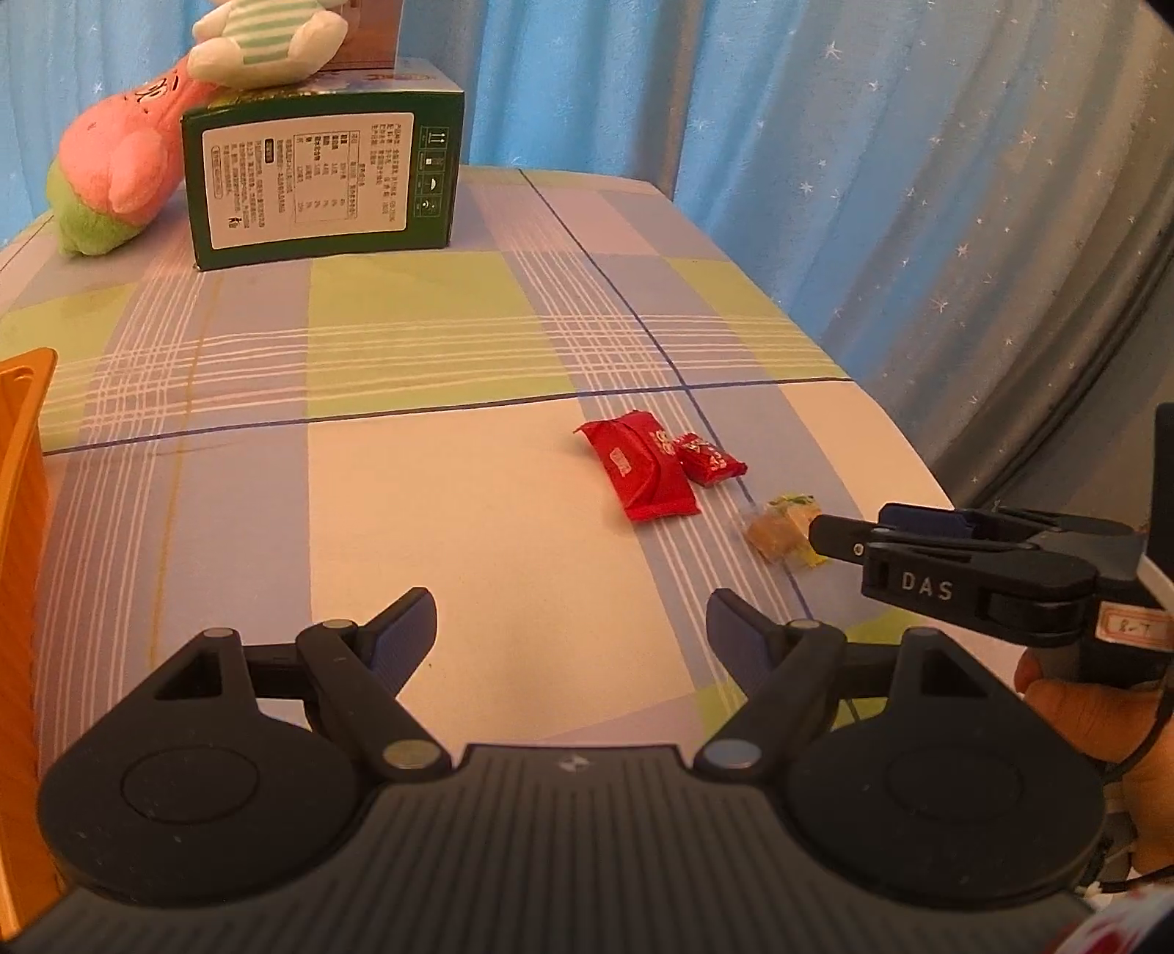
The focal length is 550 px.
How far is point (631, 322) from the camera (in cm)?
37.0
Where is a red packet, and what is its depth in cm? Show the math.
Position in the image: (637, 455)
Edges: (614, 419), (671, 515)
Span in the image = sqrt((671 - 614)**2 + (515 - 419)**2) = 112 px
Actual span ~ 5.4 cm
Distance from the camera = focal length * actual span / span in the image = 550 * 5.4 / 112 = 26.5 cm
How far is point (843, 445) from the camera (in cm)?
33.2
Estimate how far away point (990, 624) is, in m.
0.129
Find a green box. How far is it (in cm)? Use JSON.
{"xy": [344, 160], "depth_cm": 31.2}
